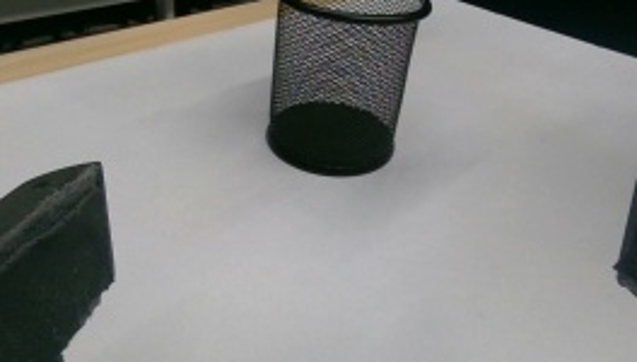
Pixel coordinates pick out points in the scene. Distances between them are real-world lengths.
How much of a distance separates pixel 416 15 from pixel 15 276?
0.244 metres

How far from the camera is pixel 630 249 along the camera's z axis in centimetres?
8.6

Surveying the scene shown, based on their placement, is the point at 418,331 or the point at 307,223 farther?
the point at 307,223

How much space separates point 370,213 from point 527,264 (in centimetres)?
8.5

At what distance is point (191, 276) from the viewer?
0.785 feet

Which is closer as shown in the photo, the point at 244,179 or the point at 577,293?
the point at 577,293

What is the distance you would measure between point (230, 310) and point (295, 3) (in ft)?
0.498

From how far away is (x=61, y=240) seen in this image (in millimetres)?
70

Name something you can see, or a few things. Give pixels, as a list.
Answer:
- mesh cup (346, 73)

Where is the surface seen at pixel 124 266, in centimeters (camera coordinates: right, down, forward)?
(-8.8, 3.8, 23.9)

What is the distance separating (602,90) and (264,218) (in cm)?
36.2

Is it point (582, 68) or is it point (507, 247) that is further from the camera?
point (582, 68)

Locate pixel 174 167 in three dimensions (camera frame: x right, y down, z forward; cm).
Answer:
(-8.3, -0.8, 30.2)

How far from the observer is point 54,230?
6.9 centimetres

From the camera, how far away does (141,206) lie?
27.3 cm

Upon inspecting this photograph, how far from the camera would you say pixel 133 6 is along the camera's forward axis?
2.042 meters

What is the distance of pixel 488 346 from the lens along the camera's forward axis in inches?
9.00

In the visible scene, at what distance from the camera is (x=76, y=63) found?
440 millimetres
